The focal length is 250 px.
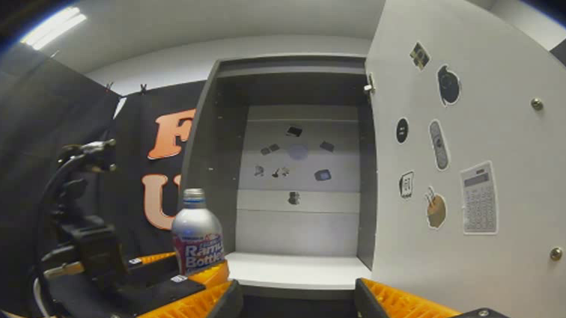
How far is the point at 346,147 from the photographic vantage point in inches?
32.62

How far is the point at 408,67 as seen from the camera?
269 mm

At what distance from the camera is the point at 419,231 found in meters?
0.215

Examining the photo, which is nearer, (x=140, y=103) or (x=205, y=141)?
(x=205, y=141)

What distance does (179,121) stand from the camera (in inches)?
45.06

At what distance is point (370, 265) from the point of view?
0.475m

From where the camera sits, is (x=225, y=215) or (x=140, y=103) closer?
(x=225, y=215)

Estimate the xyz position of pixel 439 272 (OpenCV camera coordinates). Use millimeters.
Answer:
(138, 109, 152)

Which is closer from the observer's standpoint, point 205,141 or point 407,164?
point 407,164

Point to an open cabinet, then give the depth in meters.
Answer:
(296, 268), 0.533 meters

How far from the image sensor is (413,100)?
0.258 m

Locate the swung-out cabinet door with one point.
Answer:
(512, 163)

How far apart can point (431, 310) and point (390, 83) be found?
0.383 meters

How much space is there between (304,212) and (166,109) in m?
0.975

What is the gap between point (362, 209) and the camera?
66.8 cm

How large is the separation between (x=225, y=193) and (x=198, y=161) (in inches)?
7.96

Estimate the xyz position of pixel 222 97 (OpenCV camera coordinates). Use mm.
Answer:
(-171, -202, 644)

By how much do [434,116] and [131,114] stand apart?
1.460m

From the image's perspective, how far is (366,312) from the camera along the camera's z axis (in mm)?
97
